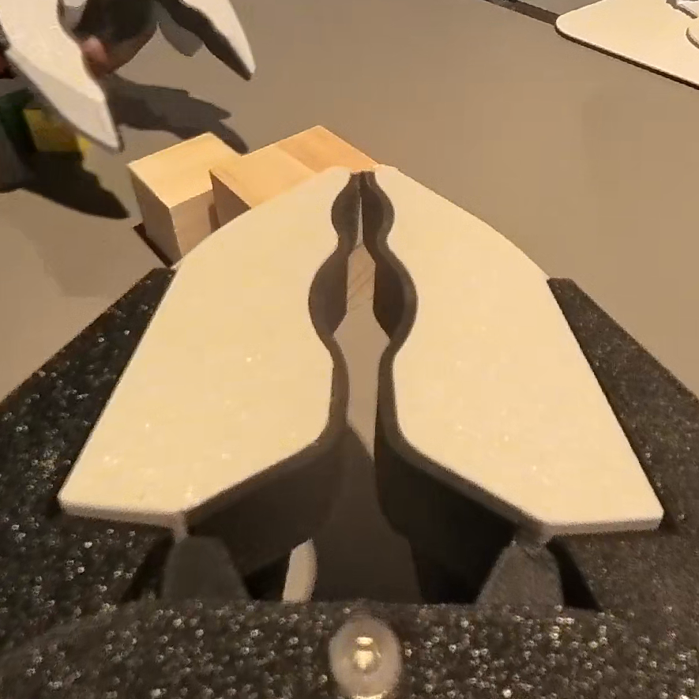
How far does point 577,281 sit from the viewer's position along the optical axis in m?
0.25

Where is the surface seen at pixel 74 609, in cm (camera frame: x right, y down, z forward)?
(-2.4, 2.1, 6.1)

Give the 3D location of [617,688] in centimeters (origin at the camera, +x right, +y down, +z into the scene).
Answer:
(2.0, 2.4, 5.3)

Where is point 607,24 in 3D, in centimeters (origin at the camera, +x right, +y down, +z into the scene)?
(18.4, -23.4, 40.8)

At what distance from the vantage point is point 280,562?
7.43 inches

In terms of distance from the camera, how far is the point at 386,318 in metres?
0.11

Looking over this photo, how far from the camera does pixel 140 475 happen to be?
0.07 m

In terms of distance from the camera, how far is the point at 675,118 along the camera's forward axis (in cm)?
33.0

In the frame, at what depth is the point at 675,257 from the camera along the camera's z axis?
10.24 inches

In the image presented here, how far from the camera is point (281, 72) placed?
379 millimetres

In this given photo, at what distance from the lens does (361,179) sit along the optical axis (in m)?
0.12

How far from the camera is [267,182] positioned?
8.61 inches
